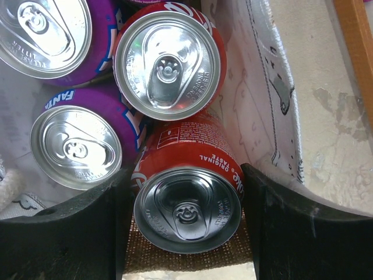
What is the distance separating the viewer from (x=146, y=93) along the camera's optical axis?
0.121 m

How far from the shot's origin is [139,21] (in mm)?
106

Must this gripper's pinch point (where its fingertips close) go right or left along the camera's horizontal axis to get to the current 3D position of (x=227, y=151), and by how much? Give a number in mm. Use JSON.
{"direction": "right", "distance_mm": 21}

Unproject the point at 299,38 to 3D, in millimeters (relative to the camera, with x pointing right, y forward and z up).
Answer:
(106, 220, 102)

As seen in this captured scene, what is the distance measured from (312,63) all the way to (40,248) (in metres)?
0.259

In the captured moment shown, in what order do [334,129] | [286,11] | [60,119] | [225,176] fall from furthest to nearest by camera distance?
[334,129] > [286,11] > [60,119] > [225,176]

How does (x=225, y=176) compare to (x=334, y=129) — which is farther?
(x=334, y=129)

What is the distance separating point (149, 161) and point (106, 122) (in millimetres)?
35

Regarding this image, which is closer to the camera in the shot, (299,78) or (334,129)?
(299,78)

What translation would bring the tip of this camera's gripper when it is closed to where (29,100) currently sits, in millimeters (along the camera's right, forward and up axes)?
(-108, 4, 45)

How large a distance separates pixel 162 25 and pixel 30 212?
0.422 feet

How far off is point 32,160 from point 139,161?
0.252 ft

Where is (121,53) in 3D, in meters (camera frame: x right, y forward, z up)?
(-0.034, 0.112, 0.044)

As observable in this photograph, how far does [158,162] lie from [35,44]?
84 mm

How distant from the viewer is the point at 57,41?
11.1 cm

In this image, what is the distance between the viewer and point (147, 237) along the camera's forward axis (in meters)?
0.111

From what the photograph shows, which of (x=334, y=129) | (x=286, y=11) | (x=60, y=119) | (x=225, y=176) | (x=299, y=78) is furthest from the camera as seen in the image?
(x=334, y=129)

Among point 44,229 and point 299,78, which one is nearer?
point 44,229

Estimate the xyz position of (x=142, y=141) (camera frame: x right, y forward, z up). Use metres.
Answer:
(-0.030, 0.143, 0.001)

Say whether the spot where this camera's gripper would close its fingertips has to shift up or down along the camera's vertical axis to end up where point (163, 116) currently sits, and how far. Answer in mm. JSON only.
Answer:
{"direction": "up", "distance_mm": 30}

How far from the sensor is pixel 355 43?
205 mm

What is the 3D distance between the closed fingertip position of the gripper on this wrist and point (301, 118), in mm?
168

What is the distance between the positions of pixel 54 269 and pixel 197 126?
91mm

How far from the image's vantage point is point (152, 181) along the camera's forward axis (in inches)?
4.05

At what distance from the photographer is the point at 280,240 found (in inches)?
3.10

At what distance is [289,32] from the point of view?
0.217m

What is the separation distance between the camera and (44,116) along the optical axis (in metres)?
0.125
